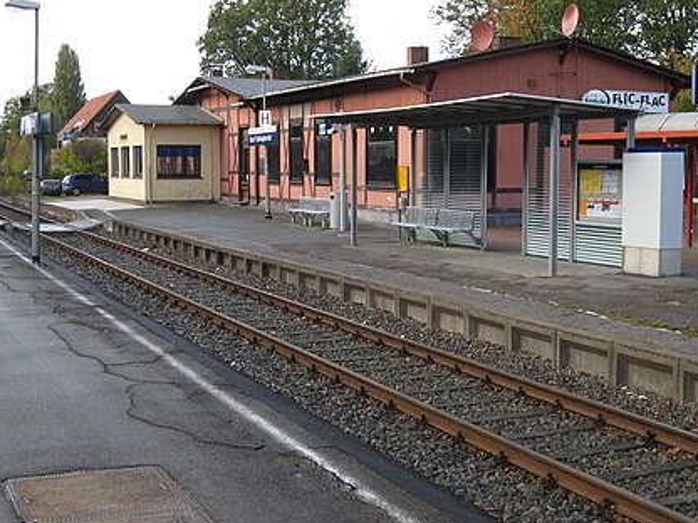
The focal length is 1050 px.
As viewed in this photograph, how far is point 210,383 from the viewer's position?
34.0 ft

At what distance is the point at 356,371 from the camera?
1098 cm

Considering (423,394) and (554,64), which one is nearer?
(423,394)

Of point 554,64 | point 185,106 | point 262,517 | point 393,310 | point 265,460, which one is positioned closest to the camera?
point 262,517

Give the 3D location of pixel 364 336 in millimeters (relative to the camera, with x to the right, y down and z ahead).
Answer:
(195, 914, 12895)

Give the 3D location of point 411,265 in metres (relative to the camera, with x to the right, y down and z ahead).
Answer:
(1.11, 0.07, 18.51)

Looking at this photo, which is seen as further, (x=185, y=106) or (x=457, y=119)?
(x=185, y=106)

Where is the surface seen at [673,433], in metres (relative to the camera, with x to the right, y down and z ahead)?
(2.49, 1.32, 8.07)

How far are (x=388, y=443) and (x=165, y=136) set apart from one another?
124 feet

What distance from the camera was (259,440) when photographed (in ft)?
26.9

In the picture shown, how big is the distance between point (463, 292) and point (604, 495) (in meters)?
8.32

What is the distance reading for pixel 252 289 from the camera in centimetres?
1689

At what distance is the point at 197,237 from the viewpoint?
86.7 ft

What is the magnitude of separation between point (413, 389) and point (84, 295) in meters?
8.85

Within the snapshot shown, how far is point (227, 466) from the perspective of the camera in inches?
292

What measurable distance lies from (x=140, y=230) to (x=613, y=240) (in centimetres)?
1608

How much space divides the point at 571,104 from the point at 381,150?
13.0 metres

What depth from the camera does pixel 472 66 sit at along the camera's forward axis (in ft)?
89.6

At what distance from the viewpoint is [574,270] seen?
17.5m

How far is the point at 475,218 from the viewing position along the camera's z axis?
70.4ft

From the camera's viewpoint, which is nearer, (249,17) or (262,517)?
(262,517)

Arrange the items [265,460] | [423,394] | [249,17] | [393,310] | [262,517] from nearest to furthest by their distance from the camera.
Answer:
[262,517], [265,460], [423,394], [393,310], [249,17]

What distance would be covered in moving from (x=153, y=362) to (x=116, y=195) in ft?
133
